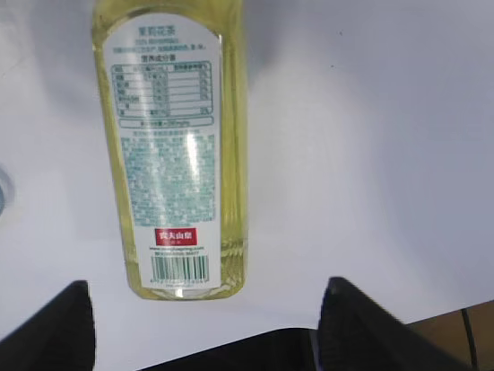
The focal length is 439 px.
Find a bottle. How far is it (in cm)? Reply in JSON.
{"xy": [170, 143], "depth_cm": 17.5}
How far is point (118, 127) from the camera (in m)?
0.177
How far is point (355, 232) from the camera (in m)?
0.260
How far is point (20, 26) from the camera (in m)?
0.222
